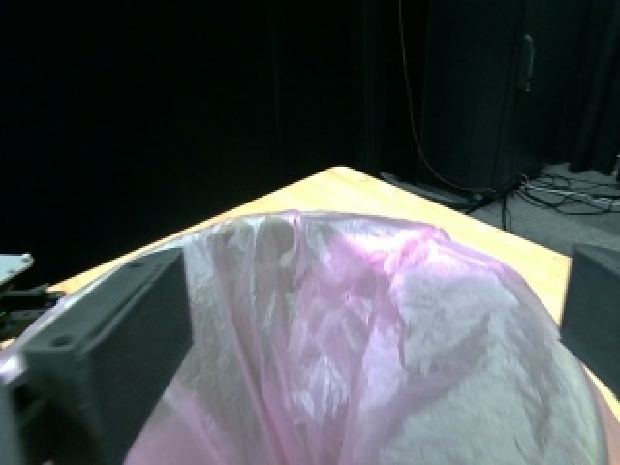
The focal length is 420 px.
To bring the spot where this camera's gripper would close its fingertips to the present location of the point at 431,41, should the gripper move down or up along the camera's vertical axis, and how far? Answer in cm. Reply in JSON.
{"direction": "up", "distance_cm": 70.1}

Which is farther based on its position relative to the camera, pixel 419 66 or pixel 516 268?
pixel 419 66

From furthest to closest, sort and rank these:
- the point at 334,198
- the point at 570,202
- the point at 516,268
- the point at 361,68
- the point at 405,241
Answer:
1. the point at 570,202
2. the point at 361,68
3. the point at 334,198
4. the point at 516,268
5. the point at 405,241

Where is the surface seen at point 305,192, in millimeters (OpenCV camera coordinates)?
(-6, -65, 693)

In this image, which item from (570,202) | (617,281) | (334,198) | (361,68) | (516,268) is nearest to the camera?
(617,281)

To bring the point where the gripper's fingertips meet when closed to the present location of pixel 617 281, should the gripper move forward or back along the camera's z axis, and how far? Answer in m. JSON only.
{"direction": "back", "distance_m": 0.037}

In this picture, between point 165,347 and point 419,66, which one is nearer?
point 165,347

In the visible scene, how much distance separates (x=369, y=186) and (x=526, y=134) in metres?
1.334

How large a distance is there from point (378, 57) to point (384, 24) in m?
0.110

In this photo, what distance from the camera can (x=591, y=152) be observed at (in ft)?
6.445

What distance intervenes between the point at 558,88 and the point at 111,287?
207.7cm

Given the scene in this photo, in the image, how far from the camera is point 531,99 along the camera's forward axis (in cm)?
159.9

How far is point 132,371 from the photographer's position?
73mm

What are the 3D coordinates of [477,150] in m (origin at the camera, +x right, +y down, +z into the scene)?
(0.669, -0.329, 1.635)

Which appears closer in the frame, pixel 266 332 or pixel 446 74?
pixel 266 332

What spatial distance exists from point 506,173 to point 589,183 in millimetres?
523

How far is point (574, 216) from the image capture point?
1.708m

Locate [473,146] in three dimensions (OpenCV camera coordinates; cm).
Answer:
(65.2, -34.3, 163.1)

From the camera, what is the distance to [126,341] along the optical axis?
0.071 m

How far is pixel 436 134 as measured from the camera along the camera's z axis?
1679 mm

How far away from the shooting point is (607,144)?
189.0cm

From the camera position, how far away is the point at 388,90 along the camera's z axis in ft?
5.263

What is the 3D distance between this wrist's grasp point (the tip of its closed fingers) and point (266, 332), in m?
0.136

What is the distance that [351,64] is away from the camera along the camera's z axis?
1483 mm

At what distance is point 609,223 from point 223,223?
6.182 feet

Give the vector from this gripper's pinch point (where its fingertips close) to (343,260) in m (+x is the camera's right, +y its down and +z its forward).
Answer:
(0.001, 0.008, 0.106)

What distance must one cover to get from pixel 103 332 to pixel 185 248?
17.5 centimetres
